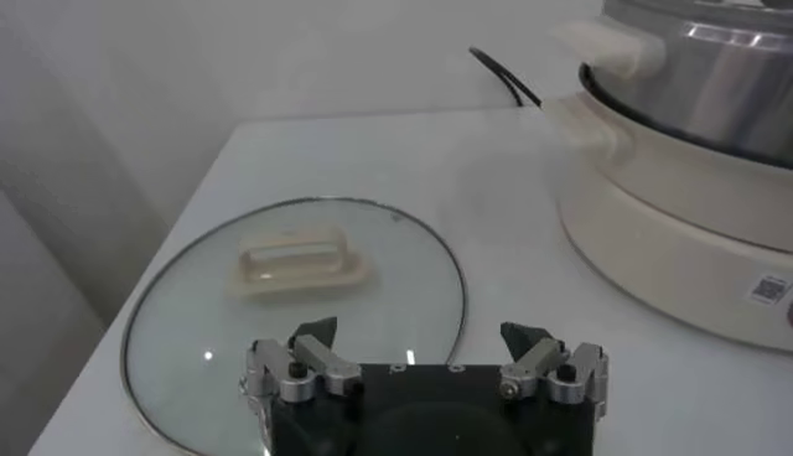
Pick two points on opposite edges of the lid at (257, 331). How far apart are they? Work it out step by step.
Actual span: about 28.4 cm
Edges: (129, 396), (441, 239)
Span in pixels = sqrt((441 - 129)^2 + (396 - 239)^2) = 349 px
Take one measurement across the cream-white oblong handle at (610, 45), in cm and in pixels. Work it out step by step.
Actual span: about 7.6 cm
Edges: (560, 27), (662, 65)
Span in pixels = sqrt((662 - 560)^2 + (65 - 27)^2) = 109 px
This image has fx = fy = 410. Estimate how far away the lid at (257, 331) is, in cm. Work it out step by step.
Depth = focal length * actual span / span in pixels = 410 * 28.4 / 349 = 33.4 cm
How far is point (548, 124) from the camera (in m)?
0.60
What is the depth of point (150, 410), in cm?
27.7
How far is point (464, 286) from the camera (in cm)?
35.7
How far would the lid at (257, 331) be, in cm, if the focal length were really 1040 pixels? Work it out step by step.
Depth = focal length * actual span / span in pixels = 1040 * 28.4 / 349 = 84.6 cm
